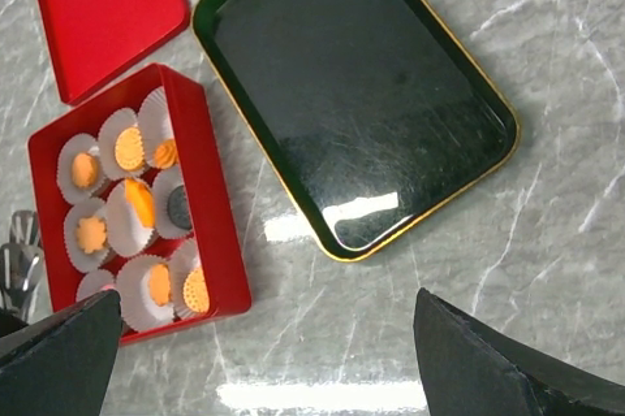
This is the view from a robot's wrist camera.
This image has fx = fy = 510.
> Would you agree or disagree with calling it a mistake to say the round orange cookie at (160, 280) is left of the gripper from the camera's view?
disagree
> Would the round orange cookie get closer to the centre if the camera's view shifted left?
yes
